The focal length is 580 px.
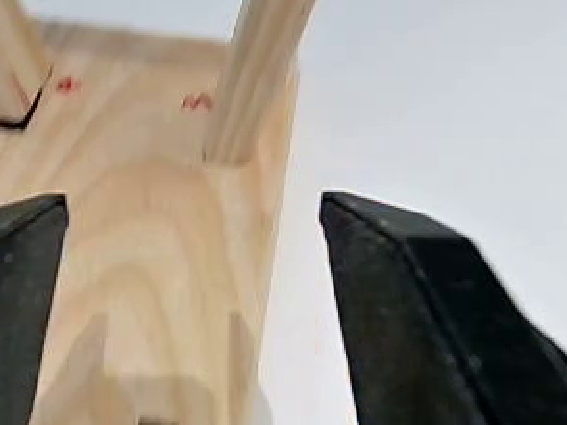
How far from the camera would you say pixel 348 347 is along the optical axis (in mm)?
97

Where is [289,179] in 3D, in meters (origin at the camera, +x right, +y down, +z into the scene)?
(0.002, -0.014, 0.250)

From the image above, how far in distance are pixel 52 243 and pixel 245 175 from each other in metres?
0.13

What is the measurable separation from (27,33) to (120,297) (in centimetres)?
11.1

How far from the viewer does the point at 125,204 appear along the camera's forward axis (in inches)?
8.25

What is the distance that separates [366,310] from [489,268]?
0.78 inches

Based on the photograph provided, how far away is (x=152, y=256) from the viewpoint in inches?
7.93

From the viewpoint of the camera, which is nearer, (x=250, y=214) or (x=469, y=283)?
(x=469, y=283)

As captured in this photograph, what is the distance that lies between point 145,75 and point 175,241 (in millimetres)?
79

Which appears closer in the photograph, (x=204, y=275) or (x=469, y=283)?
(x=469, y=283)

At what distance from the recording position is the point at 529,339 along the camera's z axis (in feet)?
0.22

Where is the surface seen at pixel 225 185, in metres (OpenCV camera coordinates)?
(-0.022, -0.010, 0.218)

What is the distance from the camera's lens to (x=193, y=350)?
0.617 ft

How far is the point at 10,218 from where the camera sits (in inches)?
3.11

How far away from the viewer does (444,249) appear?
0.08m

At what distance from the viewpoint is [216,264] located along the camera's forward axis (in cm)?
20.3

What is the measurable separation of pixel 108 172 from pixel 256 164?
0.06 metres

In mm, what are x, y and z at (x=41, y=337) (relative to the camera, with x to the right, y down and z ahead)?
(-38, 20, 89)

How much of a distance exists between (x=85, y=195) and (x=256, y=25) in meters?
0.09

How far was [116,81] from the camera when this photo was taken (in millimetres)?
237

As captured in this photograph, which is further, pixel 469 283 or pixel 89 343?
pixel 89 343
